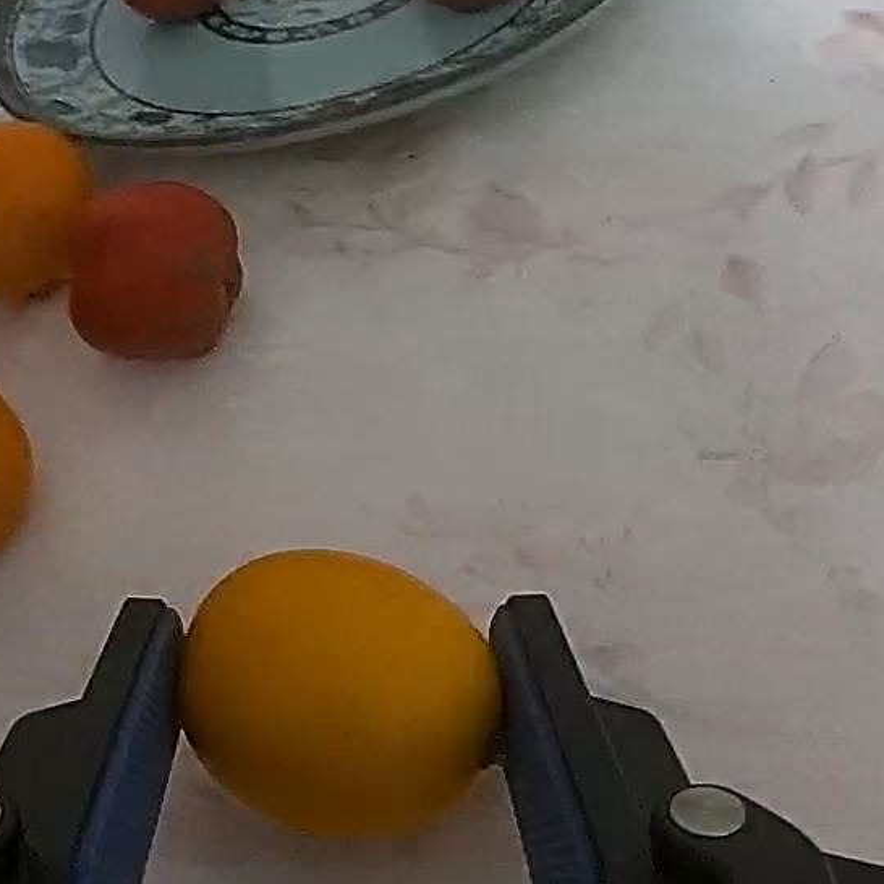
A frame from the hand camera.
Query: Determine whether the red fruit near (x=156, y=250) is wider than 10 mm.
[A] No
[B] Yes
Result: B
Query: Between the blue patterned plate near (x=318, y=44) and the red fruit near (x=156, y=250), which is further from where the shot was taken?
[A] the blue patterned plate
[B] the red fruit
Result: A
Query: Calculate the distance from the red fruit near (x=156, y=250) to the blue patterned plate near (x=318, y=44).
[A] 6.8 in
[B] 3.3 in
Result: B
